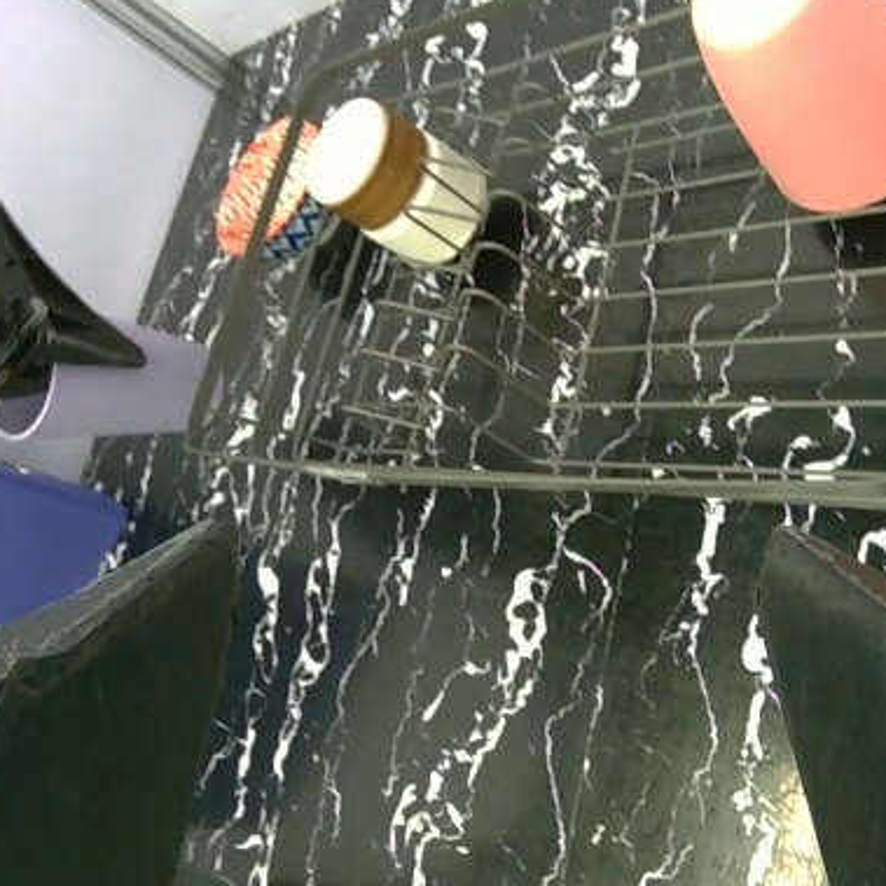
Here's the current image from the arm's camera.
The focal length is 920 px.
The gripper backs away from the salmon-pink cup by moving to the left.
Left/right direction to push the salmon-pink cup to the dish rack at column 648, row 326: left.
In image terms, the vertical direction the dish rack at column 648, row 326 must move to reach the salmon-pink cup is up.
